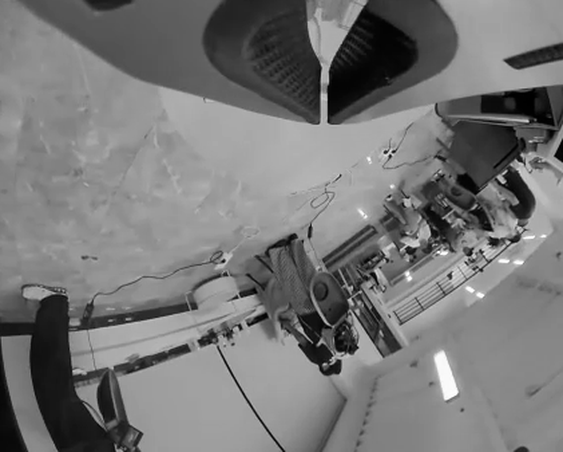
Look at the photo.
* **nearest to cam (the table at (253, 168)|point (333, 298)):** The table at (253, 168)
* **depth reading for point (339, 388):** 3.25 m
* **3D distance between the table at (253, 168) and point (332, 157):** 0.19 m
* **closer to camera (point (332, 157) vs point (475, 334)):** Point (332, 157)
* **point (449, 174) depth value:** 2.37 m
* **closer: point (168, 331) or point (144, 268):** Point (144, 268)
